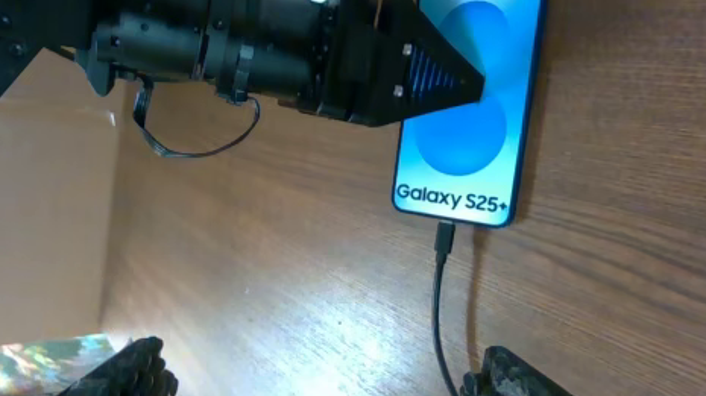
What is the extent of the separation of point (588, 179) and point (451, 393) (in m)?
0.155

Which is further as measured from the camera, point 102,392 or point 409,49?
point 409,49

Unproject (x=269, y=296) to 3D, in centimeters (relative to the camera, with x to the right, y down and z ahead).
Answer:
(-8.1, 9.5, 47.3)

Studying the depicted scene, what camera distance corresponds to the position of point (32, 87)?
28.10 inches

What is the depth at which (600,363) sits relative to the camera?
0.840ft

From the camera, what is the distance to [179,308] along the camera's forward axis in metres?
0.621

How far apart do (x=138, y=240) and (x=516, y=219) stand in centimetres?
61.4

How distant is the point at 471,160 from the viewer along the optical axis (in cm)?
30.4

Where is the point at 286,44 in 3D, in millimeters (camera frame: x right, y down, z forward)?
(-32, -72, 229)

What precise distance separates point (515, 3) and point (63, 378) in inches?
101.48

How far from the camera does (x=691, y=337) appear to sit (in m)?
0.229

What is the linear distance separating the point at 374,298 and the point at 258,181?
188mm

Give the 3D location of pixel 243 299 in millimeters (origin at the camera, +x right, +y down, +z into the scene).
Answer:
(-114, 105, 508)

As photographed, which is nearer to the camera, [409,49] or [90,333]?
[409,49]

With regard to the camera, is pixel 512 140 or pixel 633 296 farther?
pixel 512 140

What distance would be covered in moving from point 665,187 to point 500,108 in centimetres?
9.3

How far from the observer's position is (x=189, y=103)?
62.6cm

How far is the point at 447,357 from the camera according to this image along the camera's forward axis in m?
0.323

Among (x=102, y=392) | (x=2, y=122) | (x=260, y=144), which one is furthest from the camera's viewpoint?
(x=2, y=122)

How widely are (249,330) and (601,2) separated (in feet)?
1.337

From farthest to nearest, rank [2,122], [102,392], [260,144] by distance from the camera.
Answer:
[2,122] > [260,144] > [102,392]

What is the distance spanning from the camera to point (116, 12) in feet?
0.649

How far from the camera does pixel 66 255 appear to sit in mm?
795
